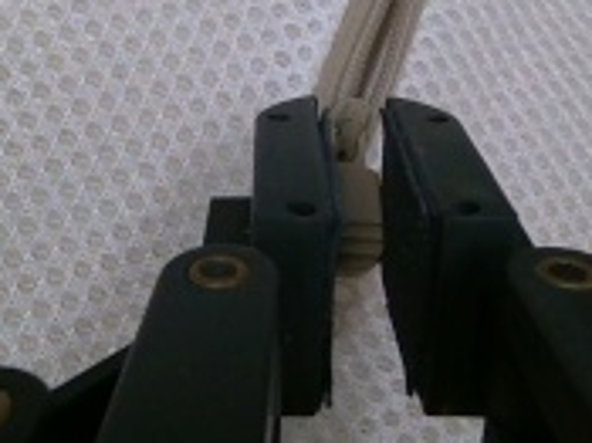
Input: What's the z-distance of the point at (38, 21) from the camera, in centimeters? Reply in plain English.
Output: Measured from the camera, the point at (38, 21) is 12.4 centimeters away.
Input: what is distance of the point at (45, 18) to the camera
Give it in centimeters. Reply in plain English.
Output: The point at (45, 18) sits 12.4 centimeters from the camera.
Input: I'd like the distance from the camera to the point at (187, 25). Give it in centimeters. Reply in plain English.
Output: The point at (187, 25) sits 12.9 centimeters from the camera.
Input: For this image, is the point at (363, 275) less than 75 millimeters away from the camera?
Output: No
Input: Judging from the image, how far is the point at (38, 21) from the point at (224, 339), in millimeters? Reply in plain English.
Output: Measured point to point, the point at (38, 21) and the point at (224, 339) are 83 millimeters apart.
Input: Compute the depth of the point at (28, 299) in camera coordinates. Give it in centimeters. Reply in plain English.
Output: The range from the camera to the point at (28, 299) is 11.5 centimeters.
